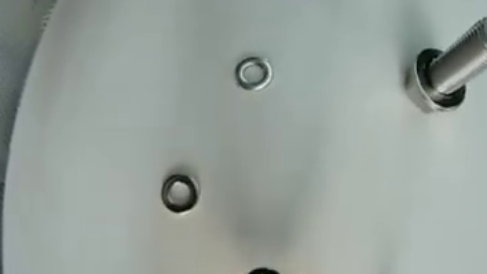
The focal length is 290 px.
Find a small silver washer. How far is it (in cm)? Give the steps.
Pixel: (253, 72)
Edge pixels: (235, 73), (271, 73)
Span in the image = 271 - 235 = 36 px
True span ≈ 1.9 cm
Depth = focal length · true span / span in the image = 290 · 1.9 / 36 = 15.3 cm
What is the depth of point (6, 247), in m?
0.137
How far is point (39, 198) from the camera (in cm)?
14.2
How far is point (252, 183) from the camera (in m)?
0.138
